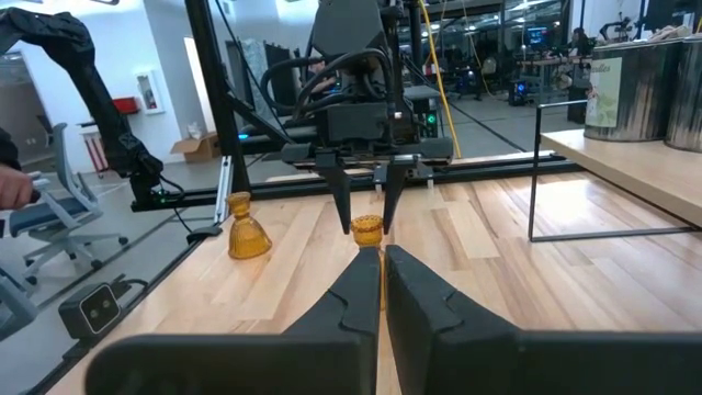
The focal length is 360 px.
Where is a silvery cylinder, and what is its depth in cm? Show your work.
Position in the image: (634, 66)
Opposite edges: (626, 140), (637, 43)
Apparent size = √((637 − 626)² + (140 − 43)²) = 98 px
Real size ≈ 9.0 cm
Depth = focal length × real size / apparent size = 360 × 9.0 / 98 = 33.1 cm
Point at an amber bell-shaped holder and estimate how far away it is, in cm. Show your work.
Position in the image: (249, 241)
Opposite edges: (248, 193), (250, 257)
Apparent size = √((250 − 248)² + (257 − 193)²) = 64 px
Real size ≈ 9.7 cm
Depth = focal length × real size / apparent size = 360 × 9.7 / 64 = 54.6 cm
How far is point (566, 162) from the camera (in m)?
0.710
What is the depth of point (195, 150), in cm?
536.3
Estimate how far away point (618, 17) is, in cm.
445.7
